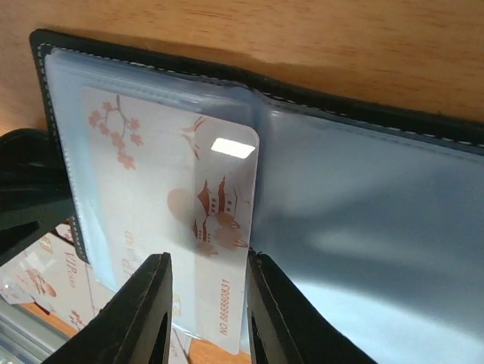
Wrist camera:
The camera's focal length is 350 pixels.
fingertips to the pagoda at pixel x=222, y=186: 3 centimeters
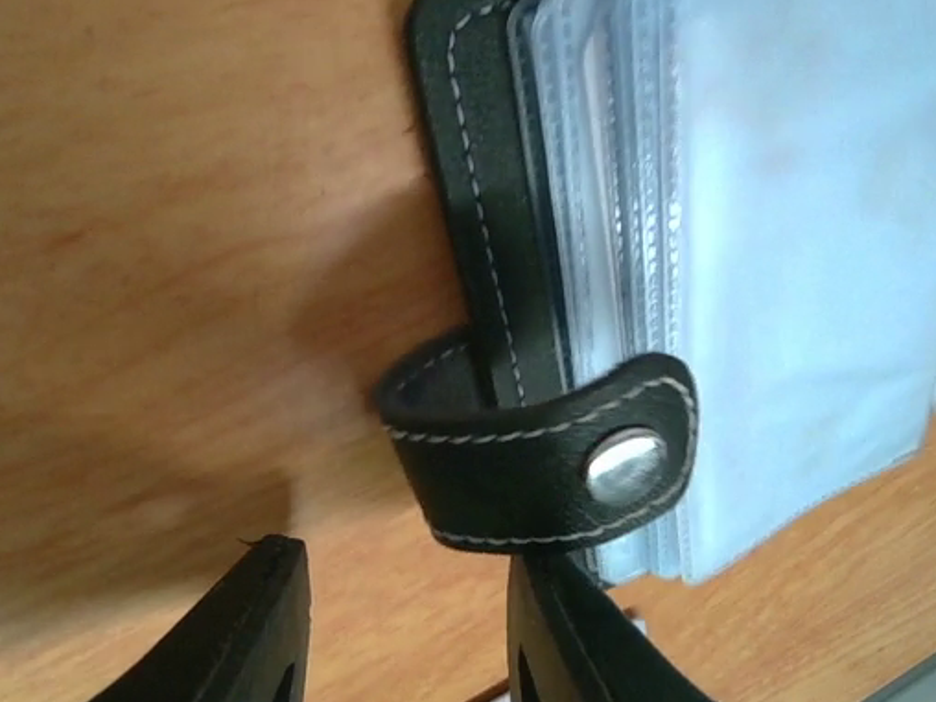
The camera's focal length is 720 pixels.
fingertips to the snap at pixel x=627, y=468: 4 centimeters
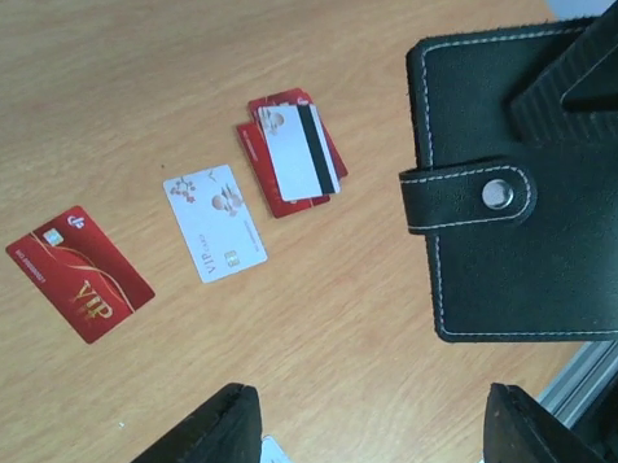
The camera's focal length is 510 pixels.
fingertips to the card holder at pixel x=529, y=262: 9 centimeters
